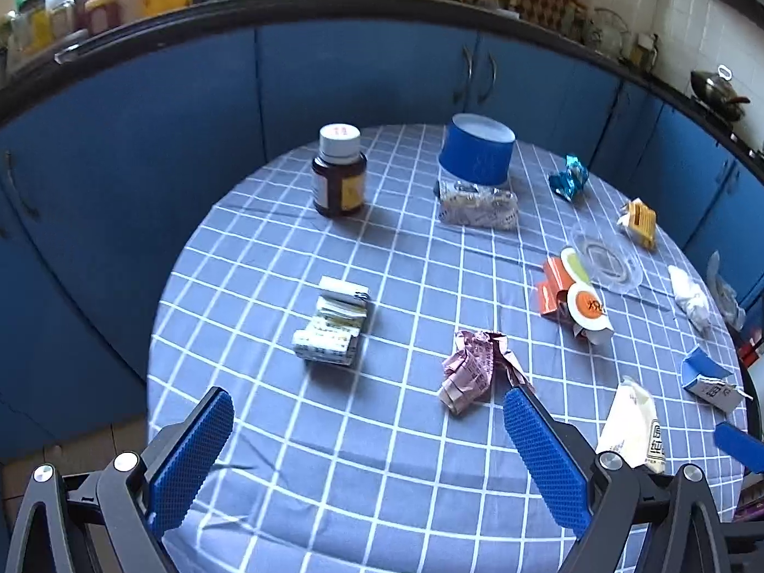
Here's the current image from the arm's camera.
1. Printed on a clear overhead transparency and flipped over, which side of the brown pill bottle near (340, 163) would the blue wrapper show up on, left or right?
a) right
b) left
b)
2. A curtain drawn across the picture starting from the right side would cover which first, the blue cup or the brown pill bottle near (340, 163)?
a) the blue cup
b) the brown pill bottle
a)
